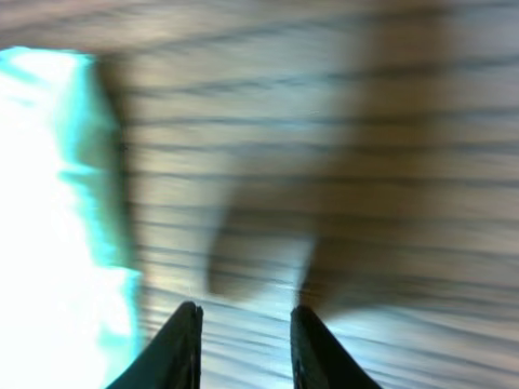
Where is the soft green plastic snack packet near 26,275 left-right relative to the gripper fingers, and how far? left by 7.9 centimetres
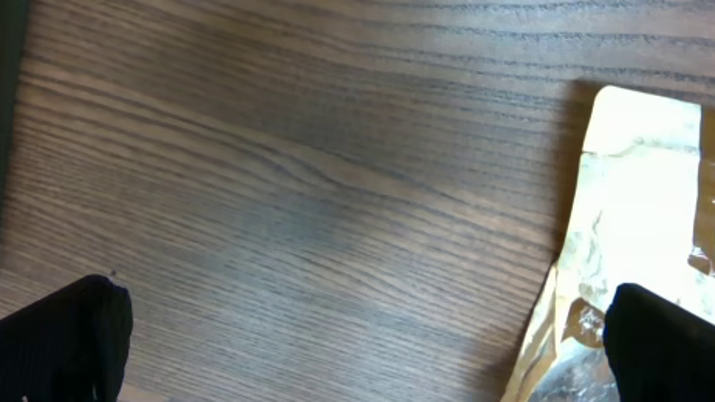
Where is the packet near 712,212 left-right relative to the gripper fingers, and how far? right by 13.9 centimetres
